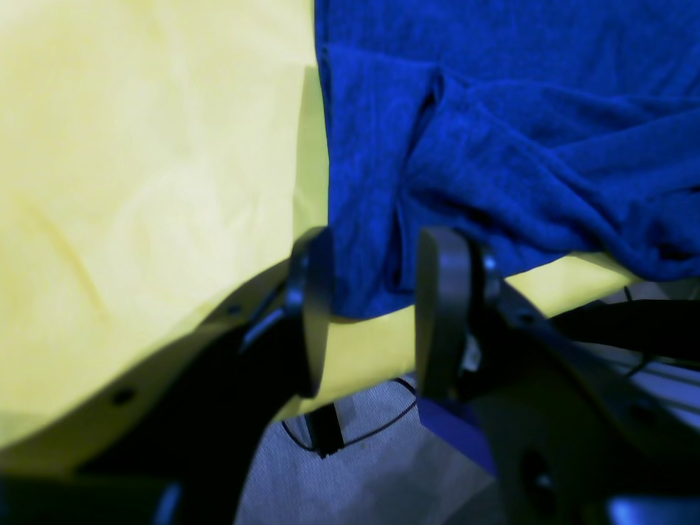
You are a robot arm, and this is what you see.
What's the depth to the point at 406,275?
About 17 cm.
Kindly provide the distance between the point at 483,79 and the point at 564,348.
About 17 cm.
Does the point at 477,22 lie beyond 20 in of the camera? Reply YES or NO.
NO.
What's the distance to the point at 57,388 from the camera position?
About 14 cm.
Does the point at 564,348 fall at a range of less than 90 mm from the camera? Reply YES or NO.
YES.
